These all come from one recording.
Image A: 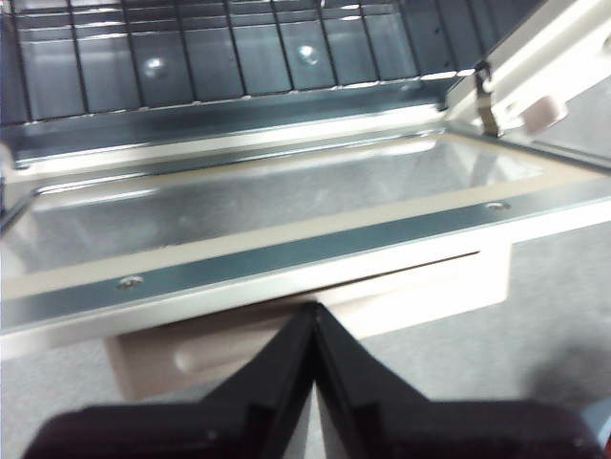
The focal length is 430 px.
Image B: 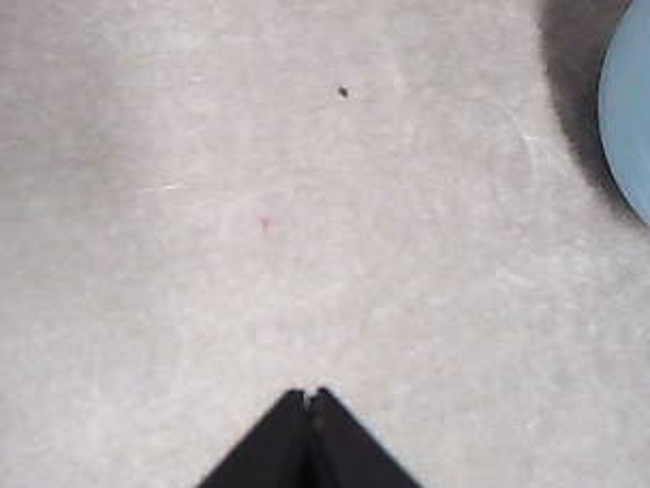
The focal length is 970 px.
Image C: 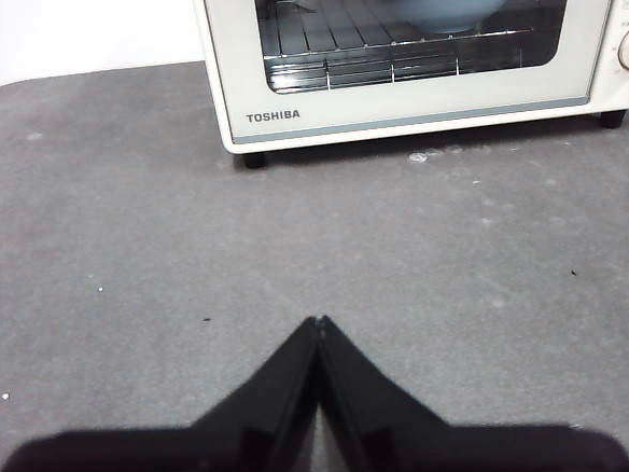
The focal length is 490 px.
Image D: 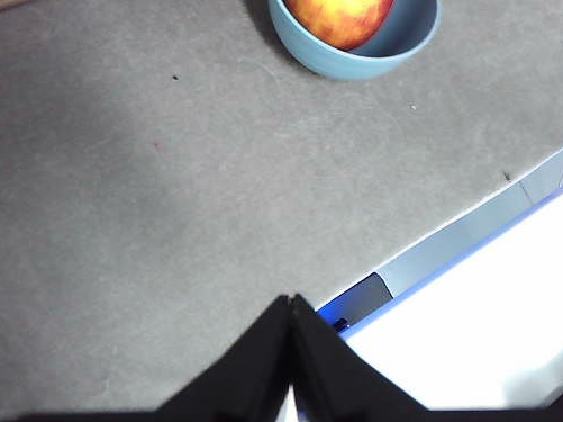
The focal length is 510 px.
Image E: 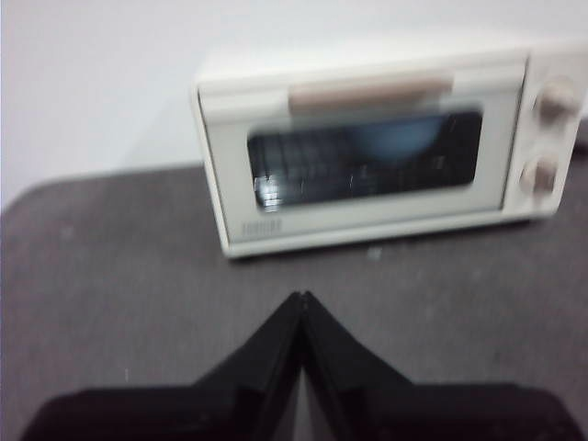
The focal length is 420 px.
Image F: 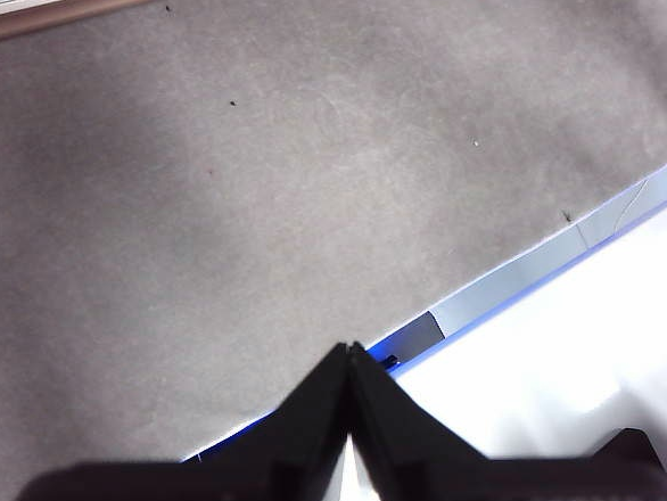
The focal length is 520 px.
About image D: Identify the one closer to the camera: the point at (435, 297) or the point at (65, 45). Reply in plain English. The nearer one is the point at (65, 45).
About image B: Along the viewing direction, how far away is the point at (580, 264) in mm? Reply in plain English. I'd say 335 mm.
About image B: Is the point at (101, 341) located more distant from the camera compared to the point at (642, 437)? No
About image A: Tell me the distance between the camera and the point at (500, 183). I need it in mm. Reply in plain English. Its depth is about 180 mm.
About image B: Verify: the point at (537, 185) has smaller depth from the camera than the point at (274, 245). No
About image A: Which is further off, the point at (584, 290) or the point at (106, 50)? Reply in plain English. My answer is the point at (584, 290).
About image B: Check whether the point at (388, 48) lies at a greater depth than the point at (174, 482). Yes
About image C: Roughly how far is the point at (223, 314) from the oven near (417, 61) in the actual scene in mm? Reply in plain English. Around 241 mm, point to point.
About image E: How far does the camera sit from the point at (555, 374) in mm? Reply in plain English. That's 306 mm.
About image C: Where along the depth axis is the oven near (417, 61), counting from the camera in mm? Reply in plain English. Around 377 mm.
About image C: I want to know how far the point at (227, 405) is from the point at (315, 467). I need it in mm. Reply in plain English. They're about 142 mm apart.
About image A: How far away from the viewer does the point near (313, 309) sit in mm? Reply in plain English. The depth is 125 mm.
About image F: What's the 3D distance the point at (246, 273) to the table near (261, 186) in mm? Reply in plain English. I get 59 mm.
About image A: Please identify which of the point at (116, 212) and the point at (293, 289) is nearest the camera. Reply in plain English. The point at (293, 289).
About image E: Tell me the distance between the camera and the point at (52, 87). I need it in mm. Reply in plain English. Its depth is about 653 mm.
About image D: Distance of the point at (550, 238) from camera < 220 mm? No
